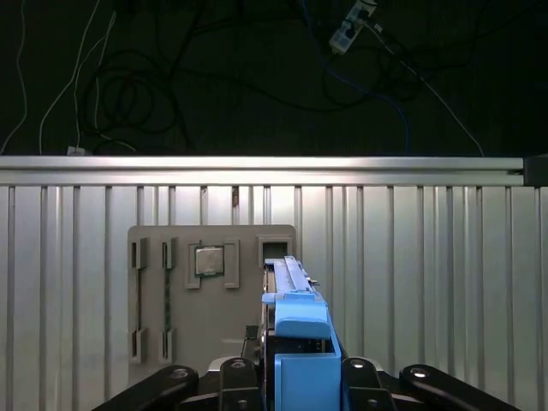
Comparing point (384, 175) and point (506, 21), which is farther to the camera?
point (506, 21)

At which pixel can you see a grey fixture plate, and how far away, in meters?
(206, 292), 0.417 meters

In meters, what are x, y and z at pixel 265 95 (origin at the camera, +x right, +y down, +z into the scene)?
(-0.036, -0.435, 1.283)

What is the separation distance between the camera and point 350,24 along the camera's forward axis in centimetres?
129.4

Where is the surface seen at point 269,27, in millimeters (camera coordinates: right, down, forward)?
(-20, -696, 1285)

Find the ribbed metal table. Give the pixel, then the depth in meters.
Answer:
(411, 258), 0.440 meters

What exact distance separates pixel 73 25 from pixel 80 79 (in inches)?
8.28

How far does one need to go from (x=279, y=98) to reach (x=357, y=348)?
1.05 m

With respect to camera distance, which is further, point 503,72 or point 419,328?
point 503,72

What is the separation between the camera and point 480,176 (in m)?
0.44

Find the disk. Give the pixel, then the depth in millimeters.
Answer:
[293,329], 113 millimeters

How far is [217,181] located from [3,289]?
0.30 meters

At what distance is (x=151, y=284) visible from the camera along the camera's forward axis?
415 mm

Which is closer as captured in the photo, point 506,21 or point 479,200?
point 479,200

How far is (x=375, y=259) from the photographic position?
438 mm

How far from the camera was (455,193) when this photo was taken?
444 millimetres

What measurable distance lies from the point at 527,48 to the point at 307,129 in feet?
3.06

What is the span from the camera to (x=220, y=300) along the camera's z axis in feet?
1.37

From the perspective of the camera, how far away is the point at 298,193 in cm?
43.6

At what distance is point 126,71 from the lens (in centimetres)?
126.9
